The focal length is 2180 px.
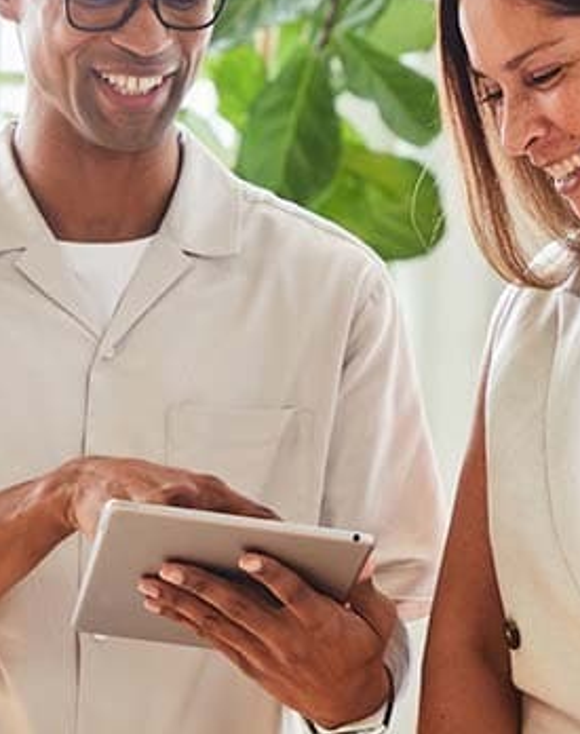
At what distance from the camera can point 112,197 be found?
203cm

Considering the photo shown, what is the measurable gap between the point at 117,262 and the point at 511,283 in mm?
388

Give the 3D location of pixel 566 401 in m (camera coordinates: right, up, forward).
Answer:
(0.22, -0.03, 1.73)

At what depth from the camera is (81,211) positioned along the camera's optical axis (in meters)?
2.03

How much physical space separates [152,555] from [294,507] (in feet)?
1.02

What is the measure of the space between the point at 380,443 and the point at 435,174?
135 centimetres

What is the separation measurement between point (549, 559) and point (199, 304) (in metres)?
0.47

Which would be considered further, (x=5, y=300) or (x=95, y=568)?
(x=5, y=300)

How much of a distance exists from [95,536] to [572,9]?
0.54 m

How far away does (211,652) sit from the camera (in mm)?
1953

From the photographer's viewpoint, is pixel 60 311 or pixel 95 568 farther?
pixel 60 311

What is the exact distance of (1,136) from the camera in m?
2.07

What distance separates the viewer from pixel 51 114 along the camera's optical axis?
2013 millimetres

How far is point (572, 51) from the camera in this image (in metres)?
1.62

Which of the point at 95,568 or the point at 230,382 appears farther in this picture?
the point at 230,382

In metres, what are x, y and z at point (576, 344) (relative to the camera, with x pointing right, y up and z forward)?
(0.23, 0.02, 1.75)

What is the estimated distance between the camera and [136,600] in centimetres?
176

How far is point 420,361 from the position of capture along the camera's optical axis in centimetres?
372

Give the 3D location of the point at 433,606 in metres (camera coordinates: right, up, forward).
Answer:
(0.12, -0.20, 1.81)

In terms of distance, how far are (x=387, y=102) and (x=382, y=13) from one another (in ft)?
0.43

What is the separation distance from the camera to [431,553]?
2.00 meters
